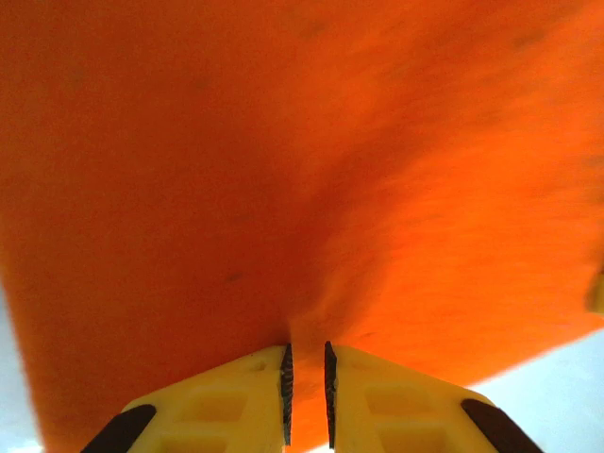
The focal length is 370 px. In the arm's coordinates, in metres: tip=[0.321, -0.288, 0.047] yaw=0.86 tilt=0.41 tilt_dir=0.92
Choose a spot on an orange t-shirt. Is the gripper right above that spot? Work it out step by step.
Orange t-shirt: pixel (284, 170)
Spot straight below the gripper: (294, 340)
Error right in the image ≈ 0.001 m
Error up in the image ≈ 0.047 m
Image right, in the arm's axes = (cos(yaw), sin(yaw)) = (cos(0.86), sin(0.86)) = (0.652, 0.758)
Image up, in the arm's axes = (-sin(yaw), cos(yaw)) = (-0.758, 0.652)
Move = error right × image right + error up × image up = 0.001 × (0.652, 0.758) + 0.047 × (-0.758, 0.652) = (-0.035, 0.031) m
Target = tip + move = (0.321, -0.288) + (-0.035, 0.031) = (0.286, -0.257) m
Length of the move = √((-0.035)² + 0.031²) = 0.047 m
Lined up (within 0.02 m)? 0.047 ≥ 0.02, so no
